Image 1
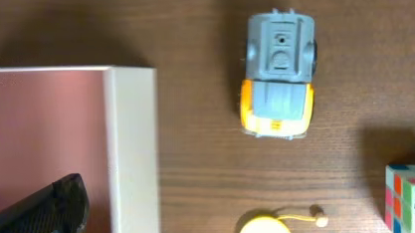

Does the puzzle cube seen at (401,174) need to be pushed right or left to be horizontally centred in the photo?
left
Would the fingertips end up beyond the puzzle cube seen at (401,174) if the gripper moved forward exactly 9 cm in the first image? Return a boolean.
False
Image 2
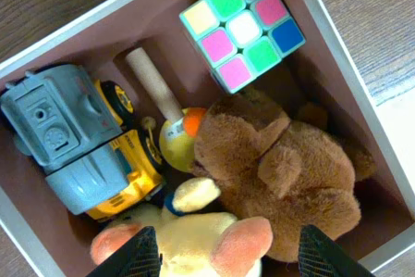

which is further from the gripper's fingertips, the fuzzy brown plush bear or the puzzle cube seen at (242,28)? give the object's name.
puzzle cube
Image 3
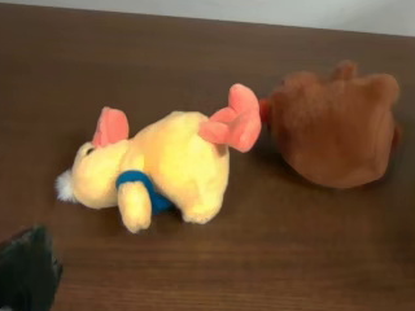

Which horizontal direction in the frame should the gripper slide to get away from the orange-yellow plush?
right
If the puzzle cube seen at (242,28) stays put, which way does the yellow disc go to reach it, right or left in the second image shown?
right
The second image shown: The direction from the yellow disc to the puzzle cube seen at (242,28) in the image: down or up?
up
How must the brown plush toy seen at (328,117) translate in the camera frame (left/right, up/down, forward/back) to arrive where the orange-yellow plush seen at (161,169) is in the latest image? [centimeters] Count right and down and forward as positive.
-11.9, 3.3, -4.6
